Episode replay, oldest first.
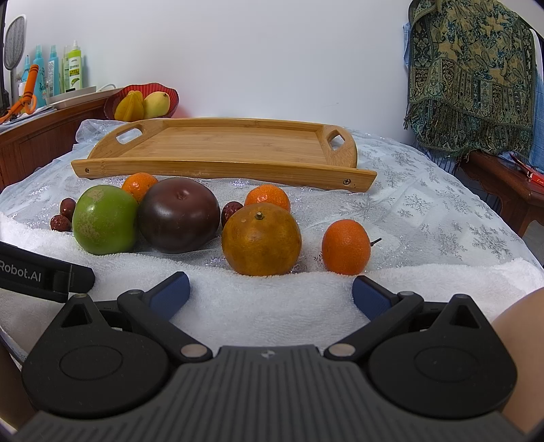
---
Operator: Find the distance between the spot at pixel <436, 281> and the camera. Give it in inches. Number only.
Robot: 5.5
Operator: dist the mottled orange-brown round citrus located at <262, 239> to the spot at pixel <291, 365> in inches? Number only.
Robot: 4.0
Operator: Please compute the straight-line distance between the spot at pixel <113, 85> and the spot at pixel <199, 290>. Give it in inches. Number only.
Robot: 35.4
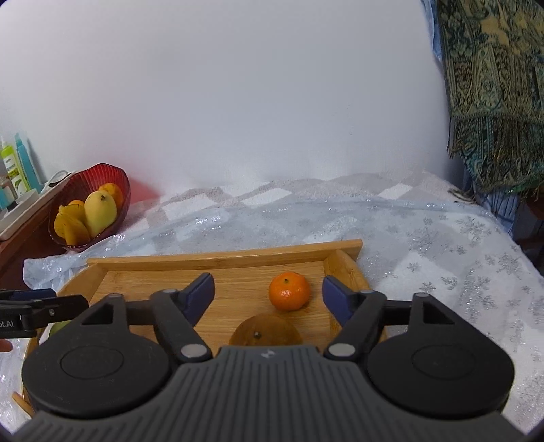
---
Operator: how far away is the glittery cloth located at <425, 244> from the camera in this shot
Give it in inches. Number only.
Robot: 10.7
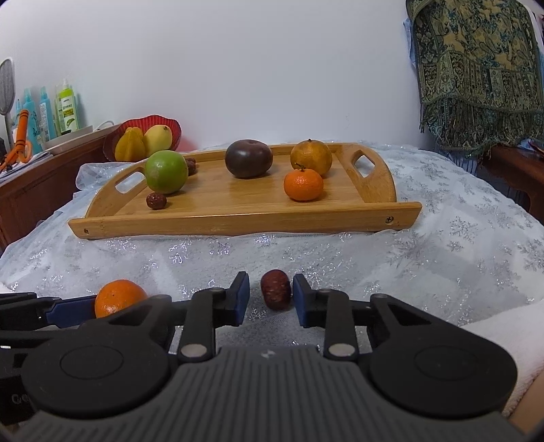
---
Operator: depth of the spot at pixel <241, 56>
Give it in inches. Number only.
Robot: 24.4
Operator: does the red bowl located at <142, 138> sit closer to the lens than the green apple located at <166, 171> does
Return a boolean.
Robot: False
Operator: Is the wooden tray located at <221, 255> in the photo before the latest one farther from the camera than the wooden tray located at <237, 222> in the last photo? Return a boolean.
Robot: True
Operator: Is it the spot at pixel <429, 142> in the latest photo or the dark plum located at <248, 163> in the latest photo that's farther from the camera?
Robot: spot at pixel <429, 142> in the latest photo
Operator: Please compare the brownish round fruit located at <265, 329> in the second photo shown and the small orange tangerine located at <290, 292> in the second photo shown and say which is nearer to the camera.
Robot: brownish round fruit
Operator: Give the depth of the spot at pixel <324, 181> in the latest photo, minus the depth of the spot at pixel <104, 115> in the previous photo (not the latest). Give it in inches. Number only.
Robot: -6.9
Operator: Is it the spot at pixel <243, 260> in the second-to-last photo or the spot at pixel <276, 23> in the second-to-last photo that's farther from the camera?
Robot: spot at pixel <276, 23> in the second-to-last photo
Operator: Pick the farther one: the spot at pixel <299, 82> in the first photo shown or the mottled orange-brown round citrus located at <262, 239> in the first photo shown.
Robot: spot at pixel <299, 82> in the first photo shown
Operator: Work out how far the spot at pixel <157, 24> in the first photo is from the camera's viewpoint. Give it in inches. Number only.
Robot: 23.4
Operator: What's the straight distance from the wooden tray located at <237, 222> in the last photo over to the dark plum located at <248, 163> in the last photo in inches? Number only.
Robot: 5.2
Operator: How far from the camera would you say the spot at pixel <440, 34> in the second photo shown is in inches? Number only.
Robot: 12.3
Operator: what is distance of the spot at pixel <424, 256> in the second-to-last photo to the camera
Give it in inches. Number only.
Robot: 10.1
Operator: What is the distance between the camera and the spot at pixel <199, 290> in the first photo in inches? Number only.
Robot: 5.8
